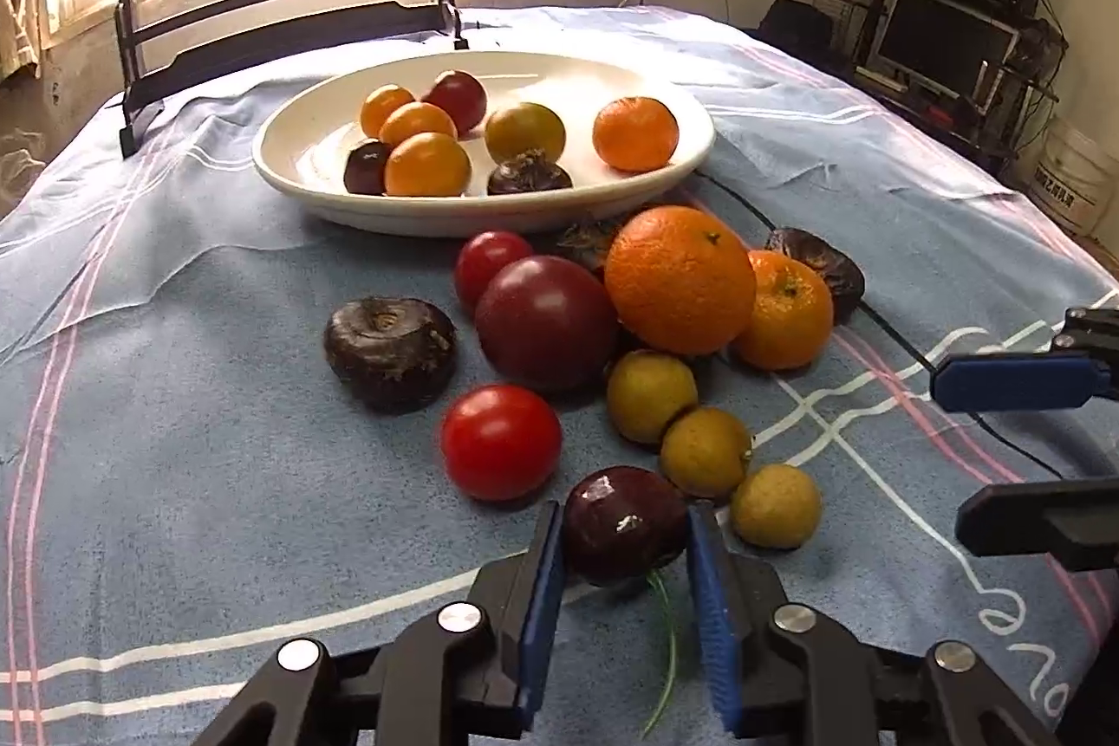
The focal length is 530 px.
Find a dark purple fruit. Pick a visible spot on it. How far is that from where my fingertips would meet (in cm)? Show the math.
Where the fingertips would meet: pixel (624, 526), depth ≈ 13.1 cm
Dark purple fruit: pixel (623, 520), depth ≈ 10.8 cm
Forward = object depth − fingertip depth = 10.8 − 13.1 = -2.3 cm
Right of the fingertips ≈ 0.0 cm
Down from the fingertips ≈ -0.7 cm
Total distance = √(forward² + right² + down²) = √((-2.3)² + 0.0² + (-0.7)²) = 2.4 cm
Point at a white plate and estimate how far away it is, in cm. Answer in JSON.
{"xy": [301, 152], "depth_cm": 23.7}
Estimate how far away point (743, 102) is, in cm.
43.0
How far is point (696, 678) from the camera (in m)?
0.107
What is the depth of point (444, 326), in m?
0.157
